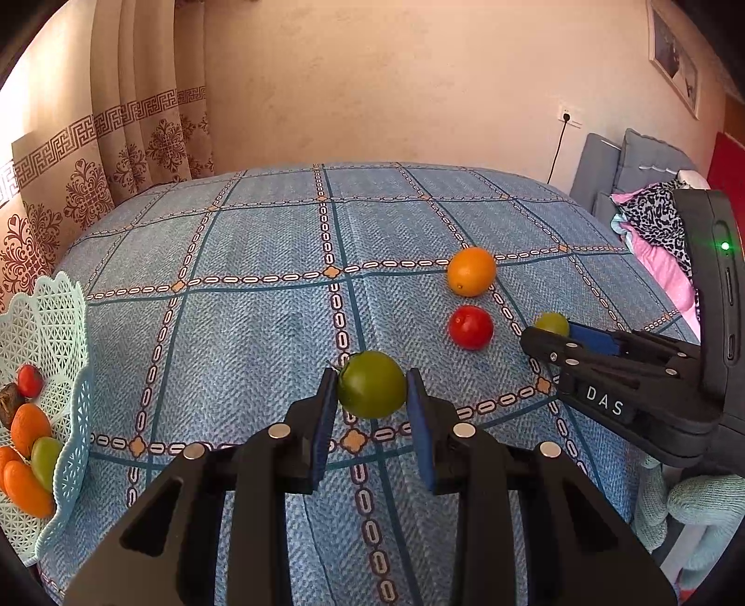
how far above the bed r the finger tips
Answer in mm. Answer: ~24 mm
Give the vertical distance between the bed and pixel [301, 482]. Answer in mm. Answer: ~60 mm
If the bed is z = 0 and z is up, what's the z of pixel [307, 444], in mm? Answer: ~57 mm
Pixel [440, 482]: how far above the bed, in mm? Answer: ~65 mm
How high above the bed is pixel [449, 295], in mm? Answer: ~0 mm
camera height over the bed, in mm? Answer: ~141 mm
